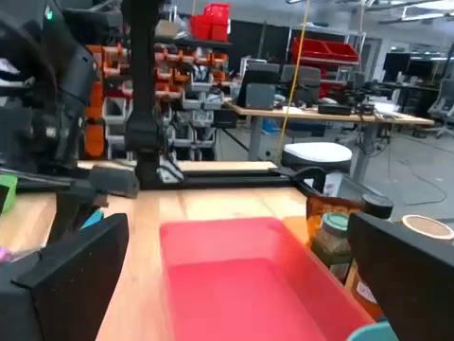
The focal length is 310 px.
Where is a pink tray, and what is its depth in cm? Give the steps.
Location: (255, 292)
Opposite edges: (165, 279), (335, 279)
Size in pixels = 335 - 165 = 170 px
Real size ≈ 21.8 cm
Distance from the camera = focal length · real size / size in pixels = 310 · 21.8 / 170 = 39.8 cm
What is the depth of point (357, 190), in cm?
303.3
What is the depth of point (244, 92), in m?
2.326
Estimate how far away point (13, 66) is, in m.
0.231
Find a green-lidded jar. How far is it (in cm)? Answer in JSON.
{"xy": [331, 249], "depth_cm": 38.5}
